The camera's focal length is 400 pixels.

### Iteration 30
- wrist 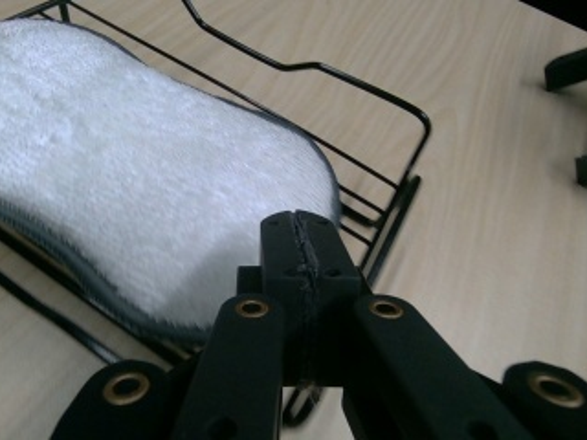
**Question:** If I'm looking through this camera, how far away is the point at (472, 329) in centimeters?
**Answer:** 18.7 cm

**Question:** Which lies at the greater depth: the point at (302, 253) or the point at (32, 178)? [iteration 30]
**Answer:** The point at (32, 178)

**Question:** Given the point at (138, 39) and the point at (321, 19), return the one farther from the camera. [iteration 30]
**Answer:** The point at (321, 19)


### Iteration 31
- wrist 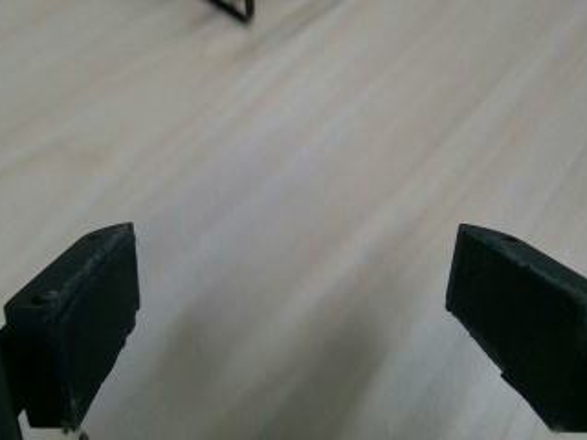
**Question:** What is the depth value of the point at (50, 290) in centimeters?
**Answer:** 6.3 cm

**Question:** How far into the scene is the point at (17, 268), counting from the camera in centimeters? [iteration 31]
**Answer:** 12.1 cm

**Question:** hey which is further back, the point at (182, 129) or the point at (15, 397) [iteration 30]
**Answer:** The point at (182, 129)

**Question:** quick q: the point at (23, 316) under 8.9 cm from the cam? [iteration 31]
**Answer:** Yep

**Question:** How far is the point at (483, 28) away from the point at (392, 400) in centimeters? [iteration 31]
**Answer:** 17.2 cm

